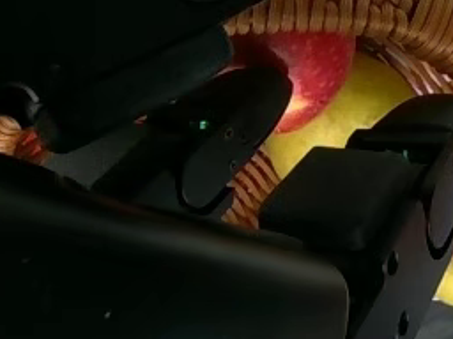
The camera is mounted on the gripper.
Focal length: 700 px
Check whether the point at (x=361, y=231) lies at a greater depth than the point at (x=12, y=9).
yep

Along the viewing direction, how far away is the point at (x=416, y=262)? A rough figure will do. Don't use digits.
twelve centimetres

The point at (x=420, y=267) is how far from the camera? A rough figure will do. Don't use digits.
twelve centimetres

please estimate depth for the point at (x=381, y=237)
A rough figure will do. Don't use digits.
eleven centimetres

Guess how far the point at (x=329, y=20) is from the lens. A rough figure will do. Don't use digits.
fifteen centimetres

How far apart, point to point, are the point at (x=416, y=262) and the point at (x=147, y=71)? A rough figure will do. Don't use digits.
six centimetres

what depth is the point at (x=147, y=71) at
A rough figure will do. Don't use digits.
eight centimetres

